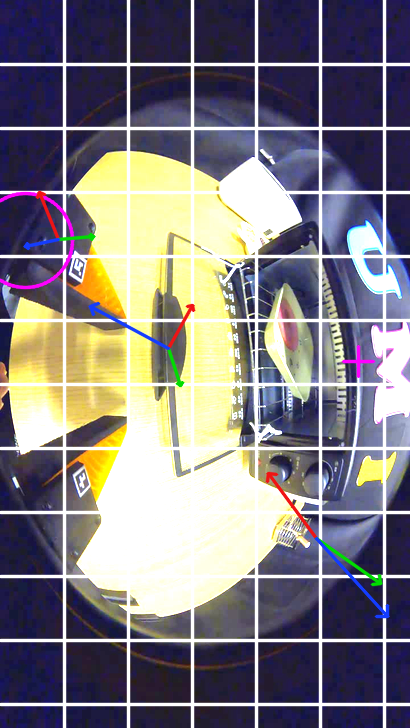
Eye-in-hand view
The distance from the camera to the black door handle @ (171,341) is 6in.
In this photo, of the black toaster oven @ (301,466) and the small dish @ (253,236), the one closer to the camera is the black toaster oven.
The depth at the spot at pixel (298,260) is 7in.
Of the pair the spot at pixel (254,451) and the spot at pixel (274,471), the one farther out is the spot at pixel (254,451).
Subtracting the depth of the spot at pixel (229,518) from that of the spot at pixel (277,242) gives -2in.
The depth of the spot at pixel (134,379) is 7in.
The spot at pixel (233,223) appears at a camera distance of 12in.
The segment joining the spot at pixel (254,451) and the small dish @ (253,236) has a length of 17in.
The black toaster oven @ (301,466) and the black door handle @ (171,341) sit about 8in from each other.
